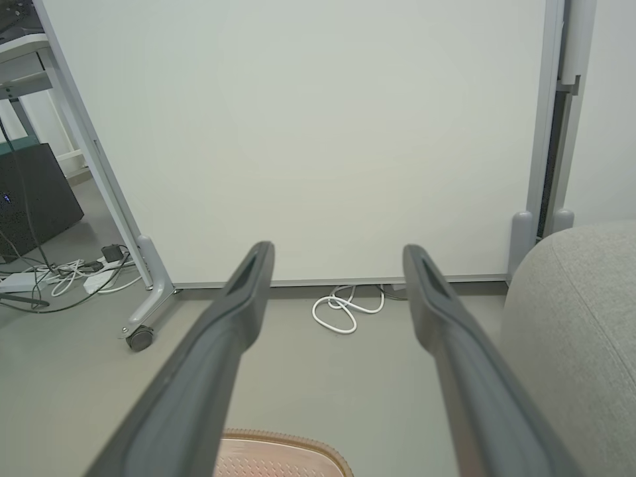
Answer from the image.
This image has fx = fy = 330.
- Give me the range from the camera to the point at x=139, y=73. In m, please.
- About 0.705 m from the camera.
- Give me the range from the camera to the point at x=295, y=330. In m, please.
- About 0.839 m from the camera.
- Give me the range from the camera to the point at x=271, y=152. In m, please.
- About 0.727 m from the camera.
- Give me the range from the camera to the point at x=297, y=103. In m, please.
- About 0.661 m from the camera.
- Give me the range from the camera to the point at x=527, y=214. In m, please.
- About 0.659 m from the camera.
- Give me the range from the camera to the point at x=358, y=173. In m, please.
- About 0.707 m from the camera.
